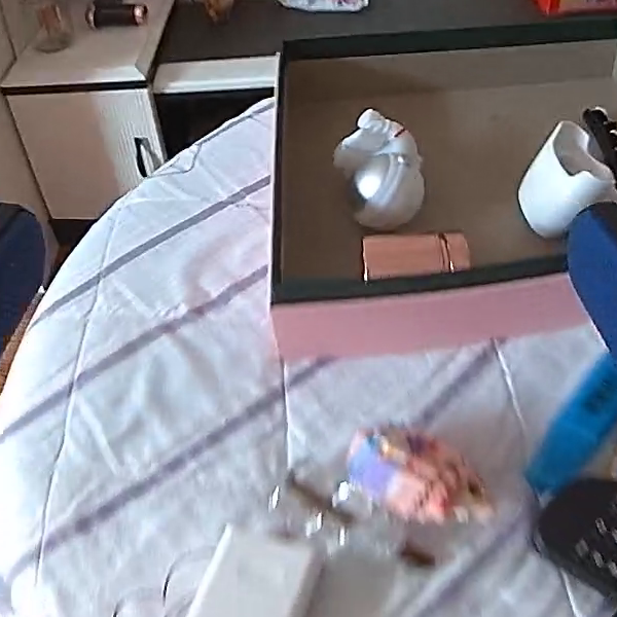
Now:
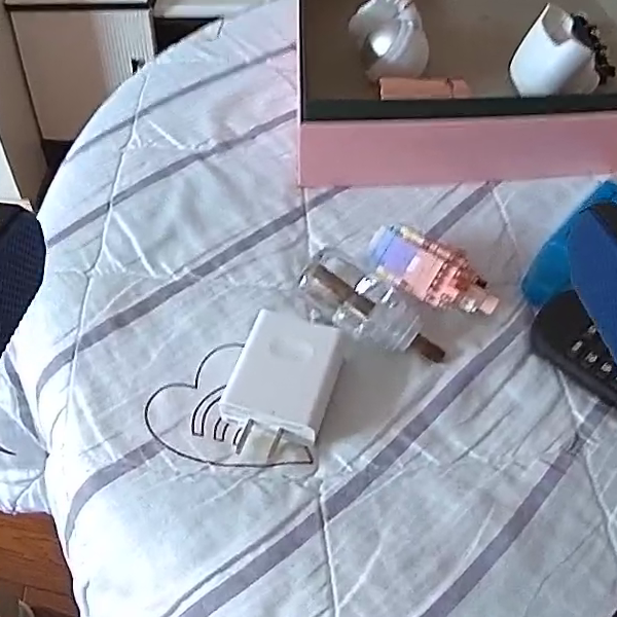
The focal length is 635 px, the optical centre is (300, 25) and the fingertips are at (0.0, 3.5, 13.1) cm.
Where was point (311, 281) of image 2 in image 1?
[283, 494]
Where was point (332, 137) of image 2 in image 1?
[308, 319]
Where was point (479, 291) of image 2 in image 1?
[472, 500]
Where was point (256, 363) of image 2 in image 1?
[223, 587]
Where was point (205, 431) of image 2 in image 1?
out of view
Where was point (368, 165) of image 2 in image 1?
[354, 337]
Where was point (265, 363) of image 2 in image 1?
[233, 588]
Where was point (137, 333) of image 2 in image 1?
[102, 538]
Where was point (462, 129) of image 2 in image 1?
[459, 298]
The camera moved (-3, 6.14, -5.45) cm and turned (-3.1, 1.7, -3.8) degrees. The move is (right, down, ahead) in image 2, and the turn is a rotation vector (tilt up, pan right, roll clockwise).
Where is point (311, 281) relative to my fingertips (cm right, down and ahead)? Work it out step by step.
Same point in image 1: (283, 494)
Lens distortion: too large to triangulate
Depth ≈ 27.0 cm
Right of the camera ≈ 0.5 cm
Down from the camera ≈ 11.5 cm
Offset = (right, down, depth) − fingertips = (0.5, 11.5, 27.0) − (0.0, 3.5, 13.1) = (0.5, 8.0, 13.9) cm
Between the fingers? no
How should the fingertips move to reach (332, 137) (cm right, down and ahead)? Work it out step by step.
Same point in image 1: (308, 319)
Lens distortion: too large to triangulate
Depth ≈ 33.6 cm
Right of the camera = (x − centre x) × depth ÷ focal length = (332 − 300) × 33.6 ÷ 635 = 1.7 cm
Down from the camera = (y − centre y) × depth ÷ focal length = (137 − 25) × 33.6 ÷ 635 = 5.9 cm
Offset = (right, down, depth) − fingertips = (1.7, 5.9, 33.6) − (0.0, 3.5, 13.1) = (1.7, 2.4, 20.5) cm
Between the fingers? no
